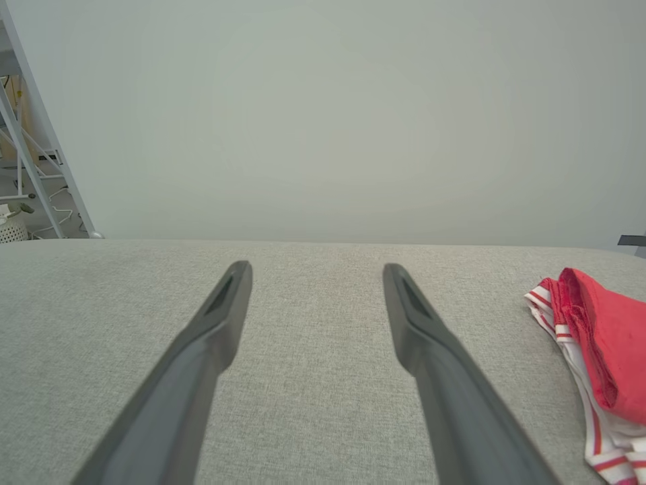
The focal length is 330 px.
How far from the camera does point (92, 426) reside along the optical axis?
22.1 cm

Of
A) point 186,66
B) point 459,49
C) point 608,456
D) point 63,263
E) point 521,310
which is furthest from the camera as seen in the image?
point 186,66

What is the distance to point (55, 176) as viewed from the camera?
7.511ft

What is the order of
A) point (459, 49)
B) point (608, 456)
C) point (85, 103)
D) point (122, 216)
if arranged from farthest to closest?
point (122, 216)
point (85, 103)
point (459, 49)
point (608, 456)

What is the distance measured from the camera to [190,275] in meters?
0.39

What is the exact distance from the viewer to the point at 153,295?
0.35 m

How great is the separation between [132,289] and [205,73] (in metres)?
0.42

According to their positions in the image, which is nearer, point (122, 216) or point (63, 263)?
point (63, 263)

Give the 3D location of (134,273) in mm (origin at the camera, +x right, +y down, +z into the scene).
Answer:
(-236, 38, 400)

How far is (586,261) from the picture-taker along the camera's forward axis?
40.9 cm

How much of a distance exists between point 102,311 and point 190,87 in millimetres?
448

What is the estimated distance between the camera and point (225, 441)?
0.694ft

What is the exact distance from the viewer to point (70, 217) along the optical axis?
163.6 cm

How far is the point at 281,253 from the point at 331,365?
0.672 ft

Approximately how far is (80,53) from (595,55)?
87.8 centimetres

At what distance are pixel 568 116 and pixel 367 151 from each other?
31.1 cm

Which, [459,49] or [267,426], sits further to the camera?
[459,49]

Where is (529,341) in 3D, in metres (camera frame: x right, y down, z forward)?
(0.171, 0.082, 0.282)

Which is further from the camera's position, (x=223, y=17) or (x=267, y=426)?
(x=223, y=17)

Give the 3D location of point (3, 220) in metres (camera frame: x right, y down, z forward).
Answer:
(-1.282, -0.088, 1.224)

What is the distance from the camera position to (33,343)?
293 mm

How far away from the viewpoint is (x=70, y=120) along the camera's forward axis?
67.9 centimetres

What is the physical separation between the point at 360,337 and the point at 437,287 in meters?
0.11
